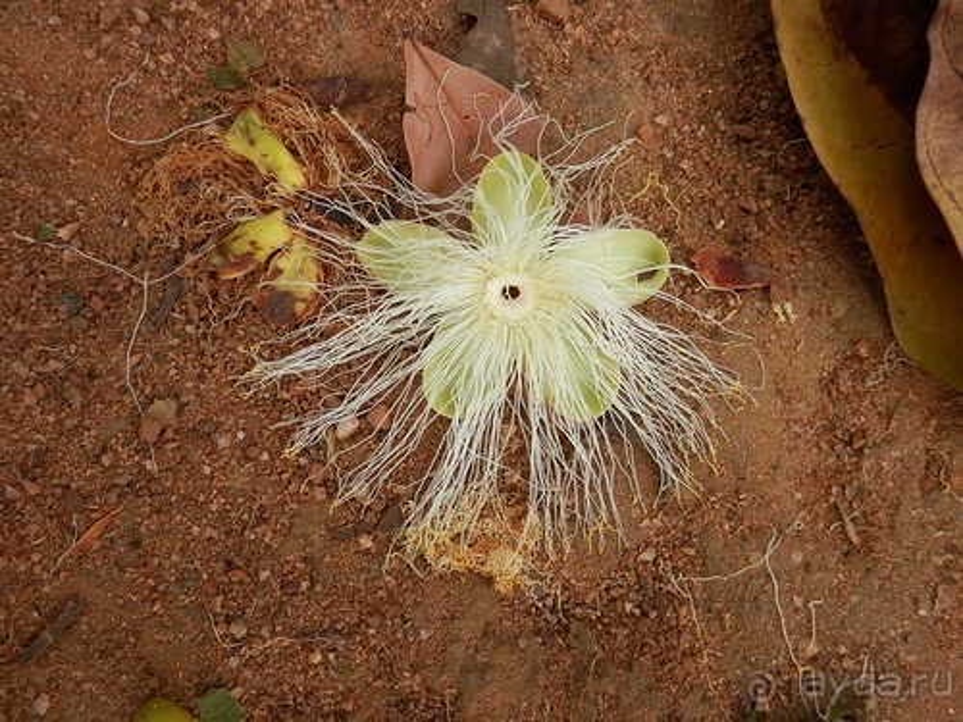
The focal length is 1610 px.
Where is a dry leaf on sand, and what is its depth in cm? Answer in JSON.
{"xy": [459, 120], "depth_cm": 38.8}
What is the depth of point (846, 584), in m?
0.386
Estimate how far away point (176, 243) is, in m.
0.388
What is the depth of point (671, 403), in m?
0.392
